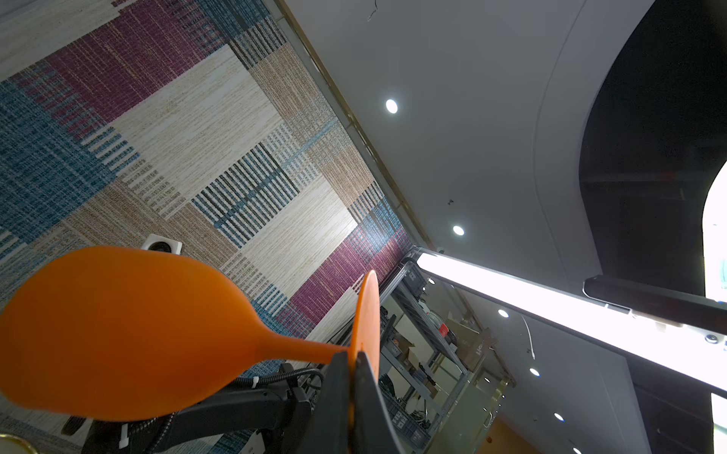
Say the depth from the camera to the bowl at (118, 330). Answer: 0.11 m.
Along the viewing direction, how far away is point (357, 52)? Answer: 2.11 m.
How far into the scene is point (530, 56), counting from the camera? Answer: 1.28 m.
